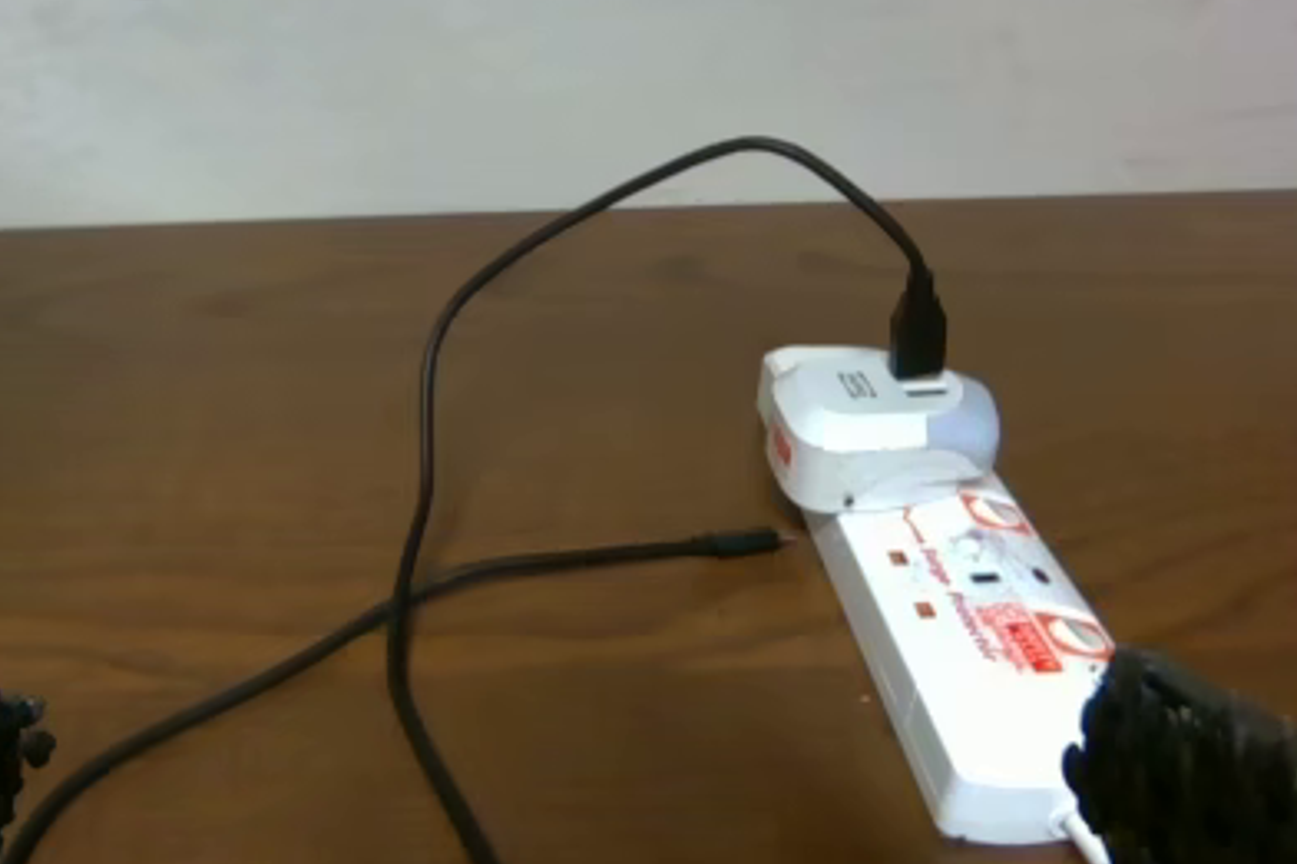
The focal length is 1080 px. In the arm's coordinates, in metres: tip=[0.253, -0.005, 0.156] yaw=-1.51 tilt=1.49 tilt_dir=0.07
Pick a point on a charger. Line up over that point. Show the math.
Charger: pixel (428, 435)
Where the gripper would land: below the picture
Error right in the picture ≈ -0.045 m
Error up in the picture ≈ 0.282 m
Picture right, in the arm's axes = (cos(yaw), sin(yaw)) = (cos(-1.51), sin(-1.51)) = (0.061, -0.998)
Picture up, in the arm's axes = (-sin(yaw), cos(yaw)) = (0.998, 0.061)
Move = error right × picture right + error up × picture up = -0.045 × (0.061, -0.998) + 0.282 × (0.998, 0.061) = (0.279, 0.062) m
Target = tip + move = (0.253, -0.005) + (0.279, 0.062) = (0.532, 0.057) m
Distance to move = √(0.279² + 0.062²) = 0.286 m
Lined up to begin with (within 0.02 m)? 0.286 ≥ 0.02, so no
